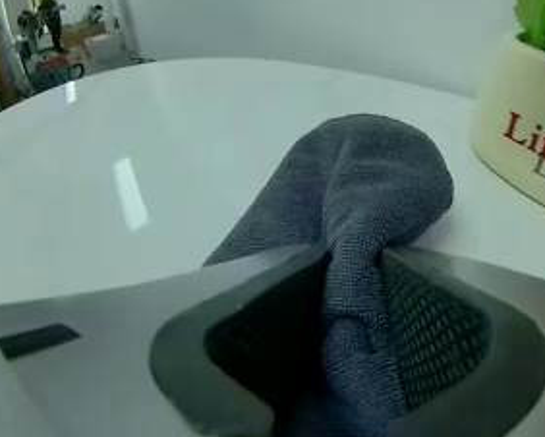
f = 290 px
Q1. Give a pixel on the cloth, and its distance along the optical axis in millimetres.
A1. (352,198), 116 mm

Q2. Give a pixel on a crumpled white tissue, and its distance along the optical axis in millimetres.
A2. no crumpled white tissue in this image

